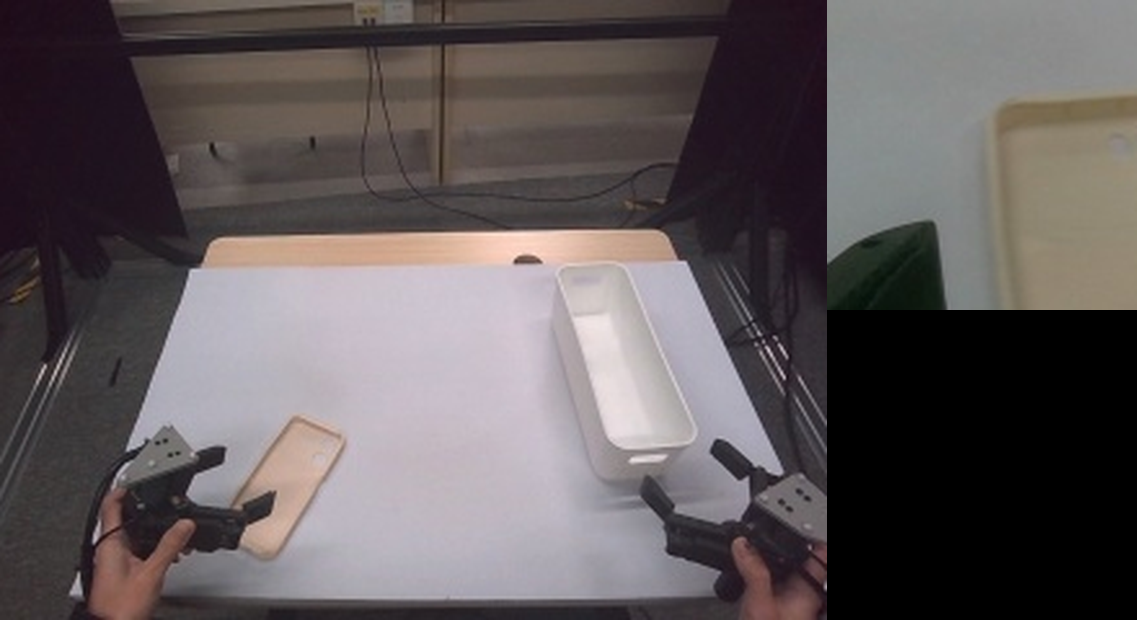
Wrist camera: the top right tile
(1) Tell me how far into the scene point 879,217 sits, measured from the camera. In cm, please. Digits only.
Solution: 20.0
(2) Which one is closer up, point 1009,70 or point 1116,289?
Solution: point 1116,289
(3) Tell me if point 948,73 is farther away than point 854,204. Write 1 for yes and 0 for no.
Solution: 1
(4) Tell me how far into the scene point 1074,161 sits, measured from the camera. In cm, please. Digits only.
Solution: 20.8
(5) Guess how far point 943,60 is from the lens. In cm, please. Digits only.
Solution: 24.9
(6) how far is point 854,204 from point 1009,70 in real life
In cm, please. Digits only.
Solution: 8.1
